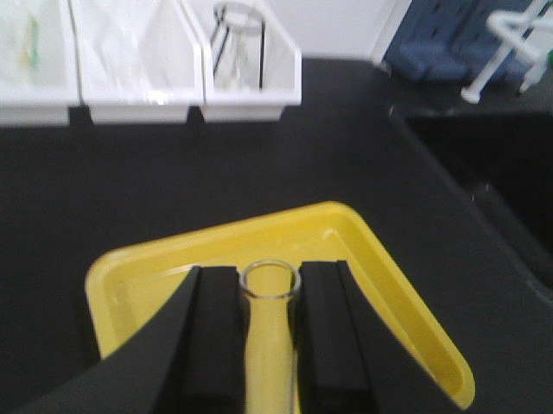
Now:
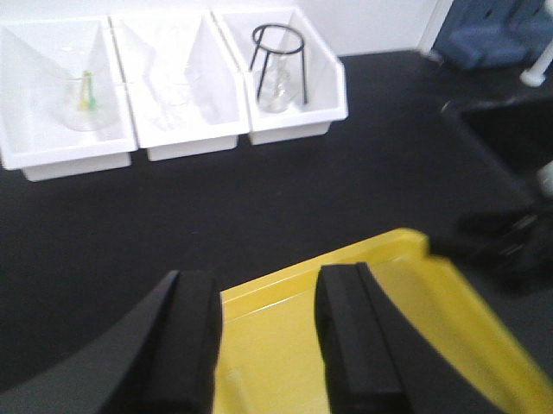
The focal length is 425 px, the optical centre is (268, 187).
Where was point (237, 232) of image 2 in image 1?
[181, 200]
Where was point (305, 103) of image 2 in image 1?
[260, 88]
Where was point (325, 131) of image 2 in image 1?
[277, 117]
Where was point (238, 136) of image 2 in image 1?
[190, 108]
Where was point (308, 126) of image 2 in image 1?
[261, 108]
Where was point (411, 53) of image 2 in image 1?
[364, 62]
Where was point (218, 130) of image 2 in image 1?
[169, 96]
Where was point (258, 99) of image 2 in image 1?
[214, 76]
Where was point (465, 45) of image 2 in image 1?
[413, 57]
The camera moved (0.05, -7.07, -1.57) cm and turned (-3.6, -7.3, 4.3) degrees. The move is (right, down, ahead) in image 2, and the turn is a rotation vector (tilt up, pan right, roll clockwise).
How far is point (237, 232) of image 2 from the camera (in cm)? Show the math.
Match in image 1: (181, 200)
Lens distortion: small
With the camera's turn undone = (181, 200) rotated by (3.6, 7.3, -4.3) degrees = (236, 178)
Shift in y = 178 - 232 = -54 px
Pixels from centre = 178 - 187 = -9 px
Depth = (focal length * move down - pixels from centre * move ahead) / shift = (425 * (-7.07) - (-9) * (-1.57)) / (-54) = (-3004.75 - 14.13) / (-54) = -3018.88 / (-54) = 55.9 cm
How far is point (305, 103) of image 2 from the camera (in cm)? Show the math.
Match in image 1: (260, 88)
Lens distortion: small
With the camera's turn undone = (260, 88) rotated by (3.6, 7.3, -4.3) degrees = (306, 58)
Shift in y = 58 - 103 = -45 px
Pixels from centre = 58 - 187 = -129 px
Depth = (focal length * move down - pixels from centre * move ahead) / shift = (425 * (-7.07) - (-129) * (-1.57)) / (-45) = (-3004.75 - 202.53) / (-45) = -3207.28 / (-45) = 71.3 cm
